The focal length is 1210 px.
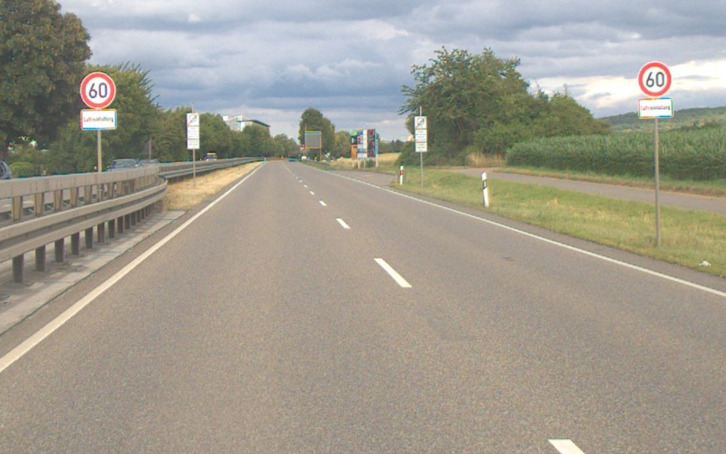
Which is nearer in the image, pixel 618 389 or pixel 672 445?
pixel 672 445

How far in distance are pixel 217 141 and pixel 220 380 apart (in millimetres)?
52080

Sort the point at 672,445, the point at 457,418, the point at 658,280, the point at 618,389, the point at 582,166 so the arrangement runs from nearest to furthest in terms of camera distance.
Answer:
the point at 672,445, the point at 457,418, the point at 618,389, the point at 658,280, the point at 582,166

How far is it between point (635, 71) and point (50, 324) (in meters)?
13.4

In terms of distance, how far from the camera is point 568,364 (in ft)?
30.1

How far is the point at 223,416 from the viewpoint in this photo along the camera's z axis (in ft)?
23.4

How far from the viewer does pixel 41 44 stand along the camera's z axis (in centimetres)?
7866

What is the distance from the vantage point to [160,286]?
1428 centimetres

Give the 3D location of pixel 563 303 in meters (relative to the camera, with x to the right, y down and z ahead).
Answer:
(2.09, 0.76, 12.89)

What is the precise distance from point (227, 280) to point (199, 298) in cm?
189

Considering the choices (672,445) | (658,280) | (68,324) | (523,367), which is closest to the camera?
(672,445)

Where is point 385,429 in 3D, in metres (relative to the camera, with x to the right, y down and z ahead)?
(0.13, 1.08, 6.93)

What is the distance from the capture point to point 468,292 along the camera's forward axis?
45.5 feet

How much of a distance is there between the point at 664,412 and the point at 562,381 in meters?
1.04

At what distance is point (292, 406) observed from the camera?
24.4 ft

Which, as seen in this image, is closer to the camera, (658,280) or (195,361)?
(195,361)

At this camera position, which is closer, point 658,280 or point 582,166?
point 658,280

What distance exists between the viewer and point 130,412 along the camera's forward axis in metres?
7.27

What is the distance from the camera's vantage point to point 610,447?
6491mm

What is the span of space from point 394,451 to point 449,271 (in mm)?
10051

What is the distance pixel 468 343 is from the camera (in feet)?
33.0

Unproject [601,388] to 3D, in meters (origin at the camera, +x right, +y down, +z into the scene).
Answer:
(1.61, 1.03, 8.38)

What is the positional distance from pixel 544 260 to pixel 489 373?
9.70 m
